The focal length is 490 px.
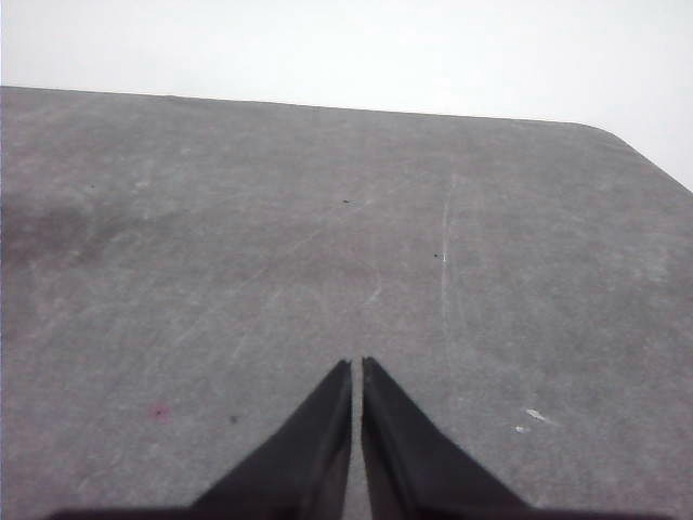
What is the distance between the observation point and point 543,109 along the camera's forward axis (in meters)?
0.701

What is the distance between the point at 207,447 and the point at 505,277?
0.787 feet

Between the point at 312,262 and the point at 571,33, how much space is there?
51.5 cm

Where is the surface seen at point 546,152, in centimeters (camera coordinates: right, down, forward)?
(23.5, -13.1, 60.8)

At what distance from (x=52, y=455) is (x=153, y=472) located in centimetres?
4.7

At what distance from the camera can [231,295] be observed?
0.328m

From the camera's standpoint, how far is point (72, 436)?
0.231m

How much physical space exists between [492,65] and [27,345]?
62.2cm

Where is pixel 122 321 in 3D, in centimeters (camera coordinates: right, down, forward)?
(-14.1, 3.8, 29.8)

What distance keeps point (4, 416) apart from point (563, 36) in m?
0.708

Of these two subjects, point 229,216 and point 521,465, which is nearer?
point 521,465

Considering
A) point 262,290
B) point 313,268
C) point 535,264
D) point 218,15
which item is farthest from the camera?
point 218,15

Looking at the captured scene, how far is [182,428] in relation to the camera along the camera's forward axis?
0.239 meters

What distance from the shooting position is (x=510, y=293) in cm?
35.3

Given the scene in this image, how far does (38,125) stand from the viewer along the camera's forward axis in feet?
1.835

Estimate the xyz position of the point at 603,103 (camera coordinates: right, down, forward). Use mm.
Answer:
(350, -219, 695)

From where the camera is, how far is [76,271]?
0.336 m

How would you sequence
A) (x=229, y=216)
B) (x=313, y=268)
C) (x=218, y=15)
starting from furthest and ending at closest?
1. (x=218, y=15)
2. (x=229, y=216)
3. (x=313, y=268)

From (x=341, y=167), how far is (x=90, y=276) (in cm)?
27.5

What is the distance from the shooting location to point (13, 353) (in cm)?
27.0

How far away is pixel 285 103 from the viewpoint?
2.292 ft

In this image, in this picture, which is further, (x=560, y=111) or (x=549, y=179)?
(x=560, y=111)

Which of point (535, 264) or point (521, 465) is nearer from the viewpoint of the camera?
point (521, 465)
